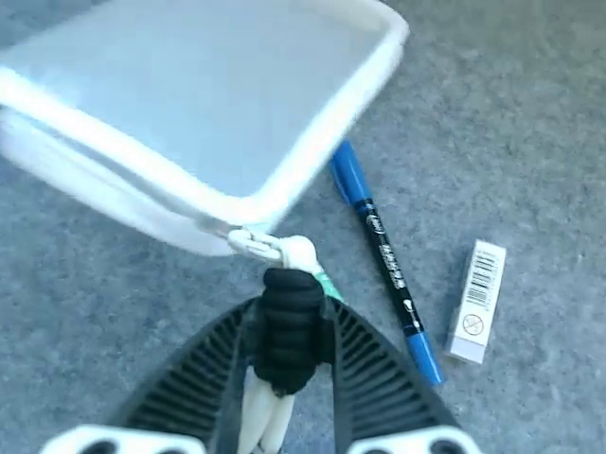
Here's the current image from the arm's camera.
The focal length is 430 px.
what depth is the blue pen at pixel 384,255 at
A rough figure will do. ~0.22 m
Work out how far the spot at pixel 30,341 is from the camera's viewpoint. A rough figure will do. ~0.22 m
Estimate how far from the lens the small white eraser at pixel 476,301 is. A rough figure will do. ~0.21 m
